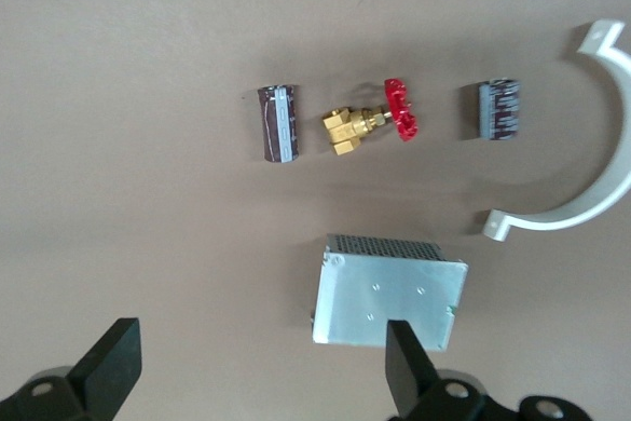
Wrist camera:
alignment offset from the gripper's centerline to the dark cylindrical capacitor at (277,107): 0.1 centimeters right; 10.9 centimeters up.
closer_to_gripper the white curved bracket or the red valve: The red valve.
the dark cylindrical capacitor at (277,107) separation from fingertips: 21.4 centimeters.
